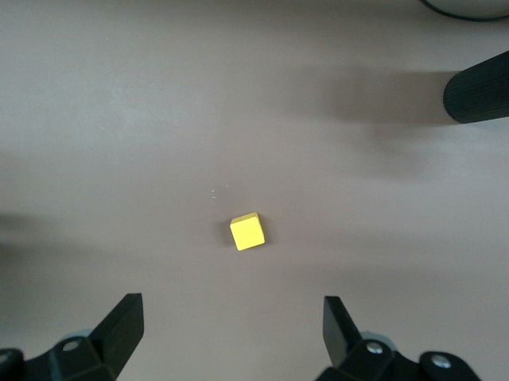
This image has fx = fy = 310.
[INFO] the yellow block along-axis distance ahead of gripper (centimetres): 36.5
